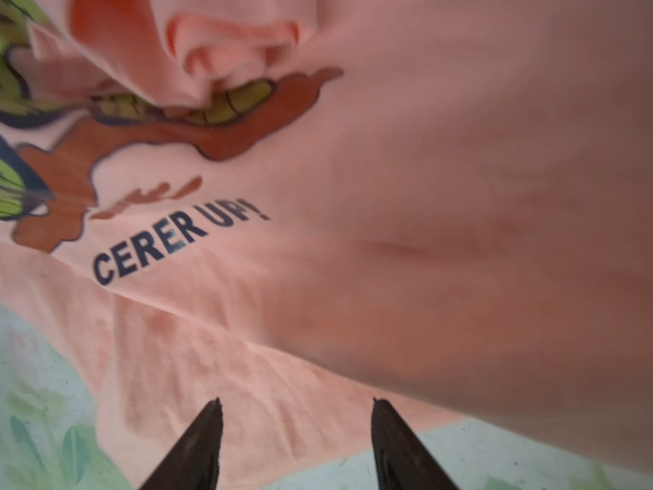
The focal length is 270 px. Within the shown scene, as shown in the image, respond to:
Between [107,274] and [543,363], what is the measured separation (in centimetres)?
19.3

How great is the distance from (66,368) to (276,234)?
18.0cm

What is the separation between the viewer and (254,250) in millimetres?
122

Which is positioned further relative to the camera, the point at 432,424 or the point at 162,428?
the point at 162,428

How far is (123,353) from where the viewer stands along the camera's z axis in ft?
0.48

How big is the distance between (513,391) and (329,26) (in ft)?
0.49

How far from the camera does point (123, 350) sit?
0.482 feet

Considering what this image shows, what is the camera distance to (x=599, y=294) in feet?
0.34

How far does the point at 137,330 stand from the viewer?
0.14m

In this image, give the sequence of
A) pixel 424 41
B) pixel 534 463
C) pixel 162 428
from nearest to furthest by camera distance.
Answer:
pixel 424 41 → pixel 534 463 → pixel 162 428

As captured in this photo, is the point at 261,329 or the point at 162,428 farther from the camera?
the point at 162,428

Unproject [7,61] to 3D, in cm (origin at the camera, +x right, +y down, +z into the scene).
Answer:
(-11.6, -6.3, 9.1)

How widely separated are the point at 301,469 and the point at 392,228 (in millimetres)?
128

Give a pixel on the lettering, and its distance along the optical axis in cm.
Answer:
(175, 242), 12.2 cm

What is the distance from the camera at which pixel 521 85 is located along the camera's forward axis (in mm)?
98

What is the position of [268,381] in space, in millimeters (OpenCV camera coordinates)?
(-30, 65, 134)

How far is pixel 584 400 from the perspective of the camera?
0.11m

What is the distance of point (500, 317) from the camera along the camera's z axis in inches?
4.41
